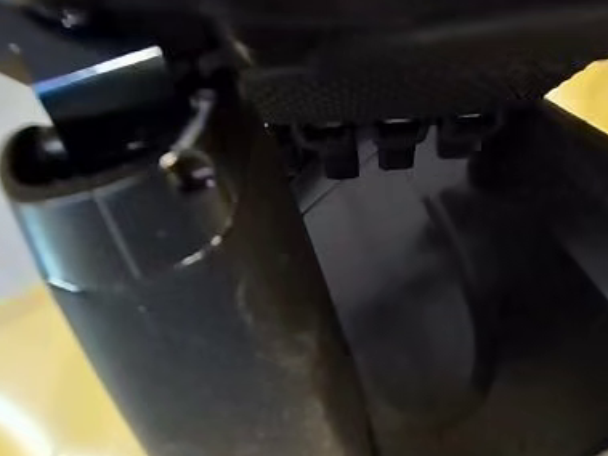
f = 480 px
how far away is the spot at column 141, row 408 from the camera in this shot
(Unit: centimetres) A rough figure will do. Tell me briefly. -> Roughly 7 centimetres.
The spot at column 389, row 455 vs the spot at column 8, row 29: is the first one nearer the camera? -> No
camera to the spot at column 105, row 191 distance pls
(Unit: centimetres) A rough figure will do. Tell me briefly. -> Looks like 6 centimetres.
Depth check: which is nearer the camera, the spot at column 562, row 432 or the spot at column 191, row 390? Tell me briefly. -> the spot at column 191, row 390
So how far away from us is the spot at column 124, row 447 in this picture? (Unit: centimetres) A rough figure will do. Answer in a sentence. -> Its depth is about 23 centimetres.
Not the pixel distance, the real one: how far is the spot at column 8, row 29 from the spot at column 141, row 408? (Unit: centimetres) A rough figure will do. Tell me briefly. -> Roughly 5 centimetres in a straight line.
